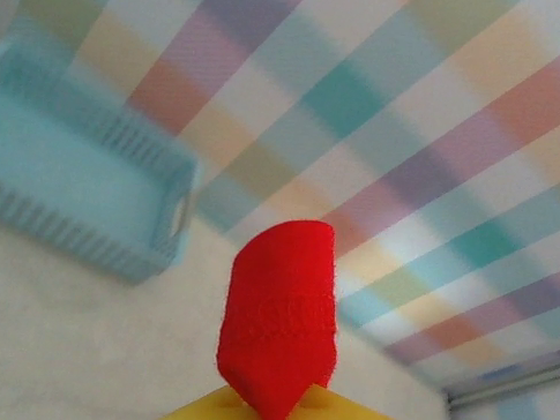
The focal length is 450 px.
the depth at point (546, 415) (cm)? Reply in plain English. Around 89.6 cm.
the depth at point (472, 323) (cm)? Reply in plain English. Around 88.1 cm.
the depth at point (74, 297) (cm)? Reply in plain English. Around 52.5 cm.
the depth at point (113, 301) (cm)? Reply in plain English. Around 55.8 cm.
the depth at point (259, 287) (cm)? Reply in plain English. Around 7.9 cm.
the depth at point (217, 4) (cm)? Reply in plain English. Around 56.4 cm.
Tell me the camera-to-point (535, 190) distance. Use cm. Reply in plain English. Depth: 67.5 cm.
